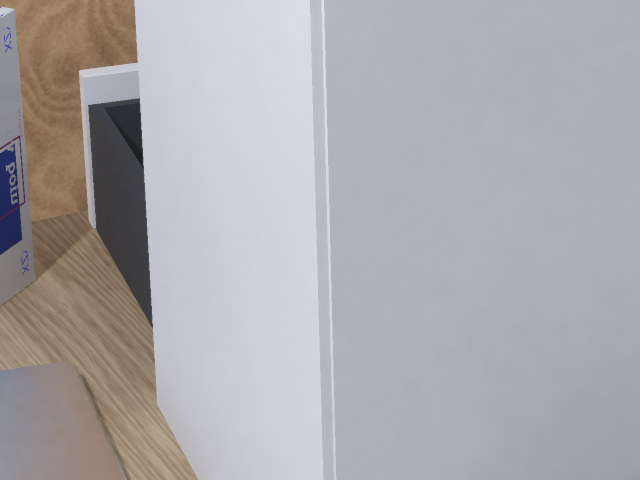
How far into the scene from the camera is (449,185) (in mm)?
1067

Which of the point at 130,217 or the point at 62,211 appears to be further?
the point at 62,211

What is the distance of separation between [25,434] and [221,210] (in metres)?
0.230

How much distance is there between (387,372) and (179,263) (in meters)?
0.258

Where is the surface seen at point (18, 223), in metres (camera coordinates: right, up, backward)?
(-0.179, 0.010, -1.559)

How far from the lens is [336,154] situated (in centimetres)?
104.7

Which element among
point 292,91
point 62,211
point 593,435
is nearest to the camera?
point 292,91

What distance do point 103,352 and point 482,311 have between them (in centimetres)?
44.7

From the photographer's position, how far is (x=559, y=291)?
1103 millimetres

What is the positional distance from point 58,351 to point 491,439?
1.444ft

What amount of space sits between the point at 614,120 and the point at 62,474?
40.4 cm

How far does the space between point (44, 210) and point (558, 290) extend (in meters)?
0.789

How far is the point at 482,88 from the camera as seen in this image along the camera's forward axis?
3.460ft

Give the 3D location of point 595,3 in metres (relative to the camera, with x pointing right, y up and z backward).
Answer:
(0.111, 0.095, -1.055)

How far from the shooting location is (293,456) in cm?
115.3

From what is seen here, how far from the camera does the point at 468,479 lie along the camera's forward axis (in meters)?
1.126

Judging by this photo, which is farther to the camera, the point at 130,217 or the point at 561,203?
the point at 130,217

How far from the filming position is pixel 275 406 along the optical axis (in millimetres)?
1172

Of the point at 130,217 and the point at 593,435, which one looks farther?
the point at 130,217

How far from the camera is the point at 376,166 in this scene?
1.054m

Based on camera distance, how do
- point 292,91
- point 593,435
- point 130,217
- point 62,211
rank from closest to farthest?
point 292,91
point 593,435
point 130,217
point 62,211

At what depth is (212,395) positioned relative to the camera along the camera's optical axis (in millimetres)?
1297

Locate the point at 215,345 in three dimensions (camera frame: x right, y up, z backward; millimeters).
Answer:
(-51, -51, -1274)
